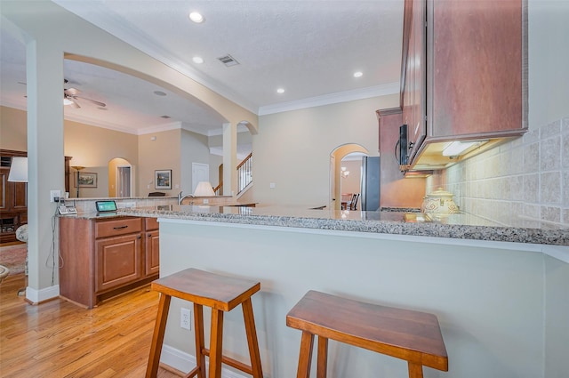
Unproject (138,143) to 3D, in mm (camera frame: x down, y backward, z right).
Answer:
(-1405, -7406, -4533)

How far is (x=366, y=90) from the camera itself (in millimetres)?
4609

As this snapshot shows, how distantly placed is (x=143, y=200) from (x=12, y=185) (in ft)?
12.2

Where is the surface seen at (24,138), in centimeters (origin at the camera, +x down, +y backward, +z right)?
(-108, -508, -553)

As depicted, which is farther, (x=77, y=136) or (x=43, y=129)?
(x=77, y=136)

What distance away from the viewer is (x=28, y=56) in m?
2.32

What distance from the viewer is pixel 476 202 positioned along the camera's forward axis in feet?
4.58

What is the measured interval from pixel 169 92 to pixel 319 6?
3.34 m

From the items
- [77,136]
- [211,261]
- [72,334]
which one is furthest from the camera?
[77,136]

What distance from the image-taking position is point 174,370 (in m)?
1.48

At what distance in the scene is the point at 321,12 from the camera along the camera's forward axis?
2.63 meters

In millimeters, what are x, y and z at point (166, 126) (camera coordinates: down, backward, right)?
(-1799, -6906, -3404)

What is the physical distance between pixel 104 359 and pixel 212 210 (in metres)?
1.33

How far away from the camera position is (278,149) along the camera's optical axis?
5543 mm

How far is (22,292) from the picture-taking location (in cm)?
257

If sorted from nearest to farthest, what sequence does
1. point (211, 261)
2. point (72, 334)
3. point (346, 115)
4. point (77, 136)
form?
point (211, 261)
point (72, 334)
point (346, 115)
point (77, 136)

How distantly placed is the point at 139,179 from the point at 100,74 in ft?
13.4

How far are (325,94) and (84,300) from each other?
4.87 metres

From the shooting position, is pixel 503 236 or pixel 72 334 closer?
pixel 503 236

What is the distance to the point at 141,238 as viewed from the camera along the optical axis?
2.82m

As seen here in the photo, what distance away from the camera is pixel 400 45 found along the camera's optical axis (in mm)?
3227

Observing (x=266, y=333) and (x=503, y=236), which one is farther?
(x=266, y=333)

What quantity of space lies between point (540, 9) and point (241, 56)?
3397mm
